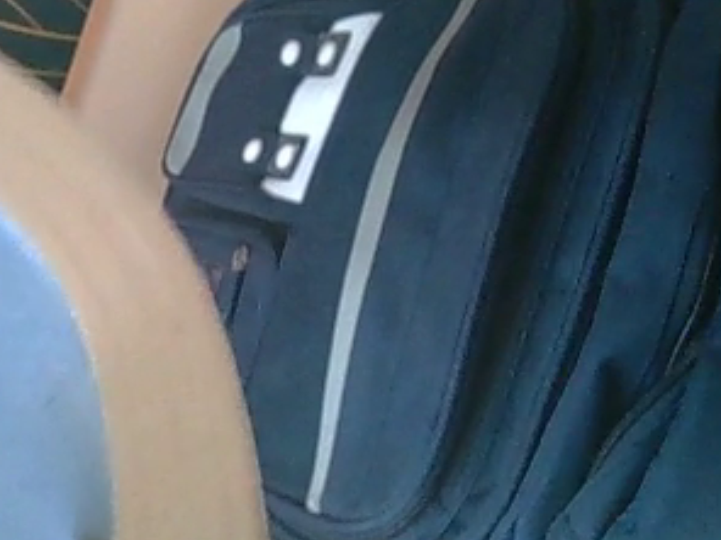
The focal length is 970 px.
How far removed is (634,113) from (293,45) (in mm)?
257

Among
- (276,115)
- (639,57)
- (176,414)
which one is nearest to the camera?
(176,414)

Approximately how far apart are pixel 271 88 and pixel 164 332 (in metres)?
0.484

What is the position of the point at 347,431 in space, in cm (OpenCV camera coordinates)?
(-0.6, 6.2, 37.3)

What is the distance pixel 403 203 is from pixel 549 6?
88mm

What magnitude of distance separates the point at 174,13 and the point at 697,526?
66.4 centimetres

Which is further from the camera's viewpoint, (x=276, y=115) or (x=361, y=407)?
(x=276, y=115)

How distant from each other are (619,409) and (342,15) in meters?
0.292

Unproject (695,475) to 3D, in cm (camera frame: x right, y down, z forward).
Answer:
(8.9, 5.5, 27.9)

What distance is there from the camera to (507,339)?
1.129ft

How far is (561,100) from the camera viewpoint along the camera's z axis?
1.152ft

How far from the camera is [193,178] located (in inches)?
23.07

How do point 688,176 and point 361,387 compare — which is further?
point 361,387

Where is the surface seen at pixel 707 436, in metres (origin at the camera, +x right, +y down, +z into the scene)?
(0.091, 0.044, 0.276)

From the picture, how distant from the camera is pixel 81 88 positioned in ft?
2.592

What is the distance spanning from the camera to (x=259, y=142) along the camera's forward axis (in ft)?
1.760

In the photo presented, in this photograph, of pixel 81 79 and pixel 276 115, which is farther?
pixel 81 79

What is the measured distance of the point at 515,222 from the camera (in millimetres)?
345

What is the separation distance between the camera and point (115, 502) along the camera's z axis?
7.5 cm

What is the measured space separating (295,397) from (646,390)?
15.7 cm

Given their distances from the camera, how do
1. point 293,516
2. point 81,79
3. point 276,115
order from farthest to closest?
point 81,79
point 276,115
point 293,516

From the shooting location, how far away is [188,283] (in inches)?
3.26

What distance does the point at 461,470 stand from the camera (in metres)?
0.342
